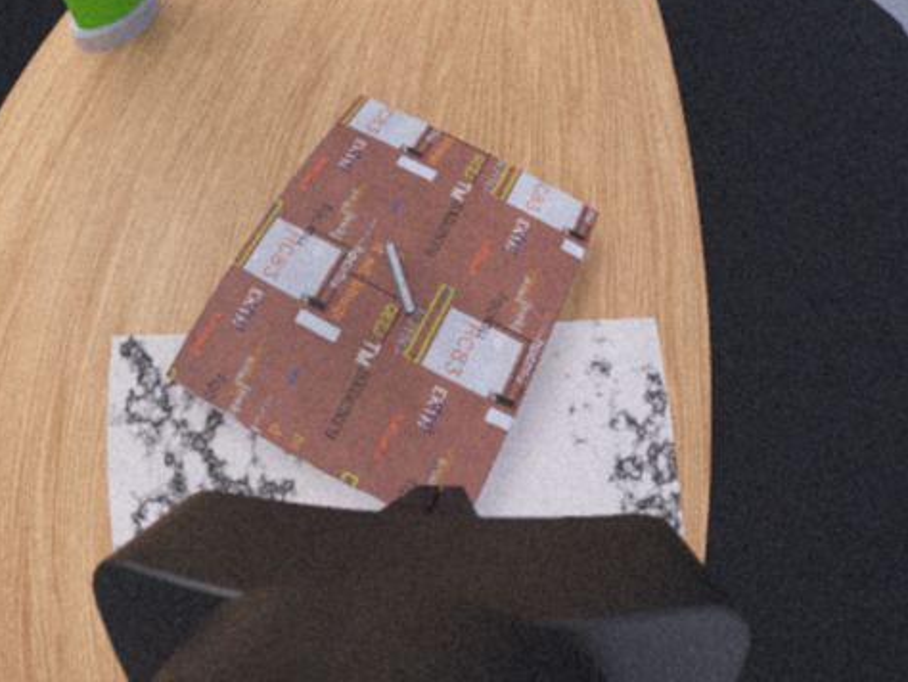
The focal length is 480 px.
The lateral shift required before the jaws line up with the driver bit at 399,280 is 1.2 inches left.
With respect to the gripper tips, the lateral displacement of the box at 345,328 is 2.3 inches left.
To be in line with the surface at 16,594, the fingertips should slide 11.2 inches left.
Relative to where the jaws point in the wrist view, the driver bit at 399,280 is 2.4 inches up.
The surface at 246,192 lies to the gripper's left.
